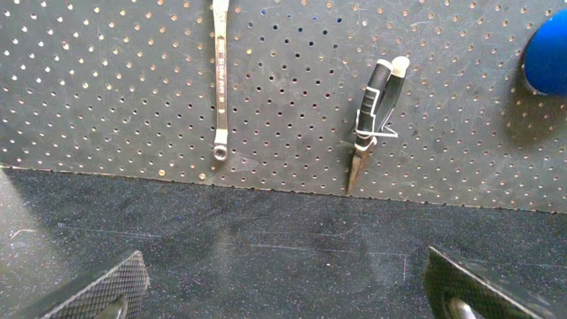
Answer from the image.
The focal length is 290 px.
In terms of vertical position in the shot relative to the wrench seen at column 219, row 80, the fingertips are further down.
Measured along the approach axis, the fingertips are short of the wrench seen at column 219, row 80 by 247 millimetres.
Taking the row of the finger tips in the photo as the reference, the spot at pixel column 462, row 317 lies below it.
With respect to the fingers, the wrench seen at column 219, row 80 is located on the left.
